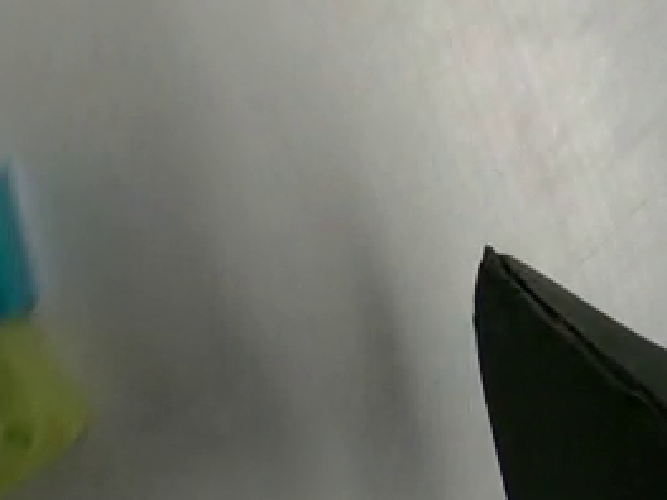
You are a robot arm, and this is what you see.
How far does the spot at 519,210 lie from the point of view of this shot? Close to 0.221 meters.
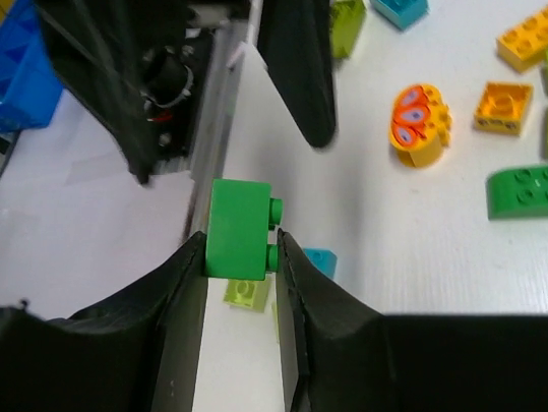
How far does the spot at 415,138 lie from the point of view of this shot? Close to 0.313 meters.
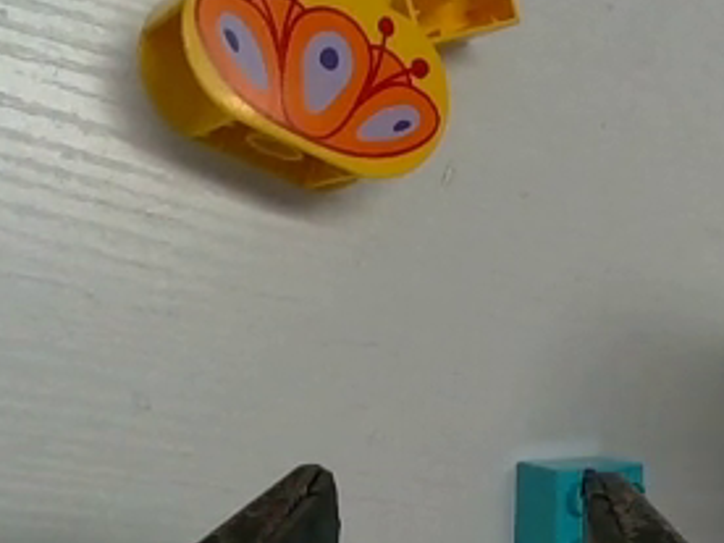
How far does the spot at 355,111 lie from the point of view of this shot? Close to 0.231 meters.
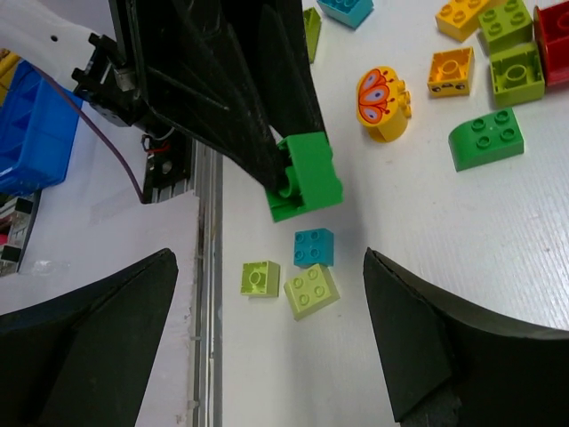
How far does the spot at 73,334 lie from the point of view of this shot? Close to 0.076 meters.
